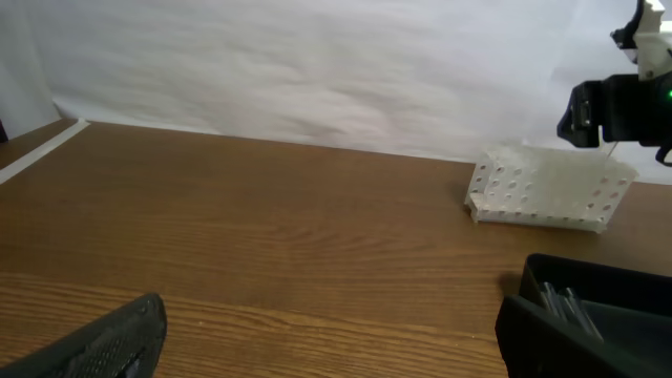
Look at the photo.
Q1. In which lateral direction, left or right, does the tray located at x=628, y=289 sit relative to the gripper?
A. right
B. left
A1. A

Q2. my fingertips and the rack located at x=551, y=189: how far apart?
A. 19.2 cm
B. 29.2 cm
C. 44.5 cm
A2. C

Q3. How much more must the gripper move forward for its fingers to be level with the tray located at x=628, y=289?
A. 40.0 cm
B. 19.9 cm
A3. B

